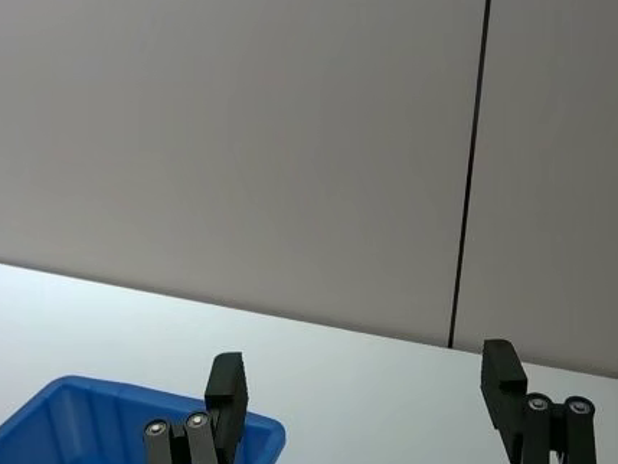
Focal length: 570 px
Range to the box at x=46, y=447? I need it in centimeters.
around 40.3 cm
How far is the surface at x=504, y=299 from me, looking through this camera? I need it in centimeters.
around 53.0 cm
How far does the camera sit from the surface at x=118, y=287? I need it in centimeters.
around 66.9 cm
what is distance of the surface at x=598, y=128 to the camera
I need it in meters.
around 0.438 m
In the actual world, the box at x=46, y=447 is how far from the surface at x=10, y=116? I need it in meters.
around 0.391 m
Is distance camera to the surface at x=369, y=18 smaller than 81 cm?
yep
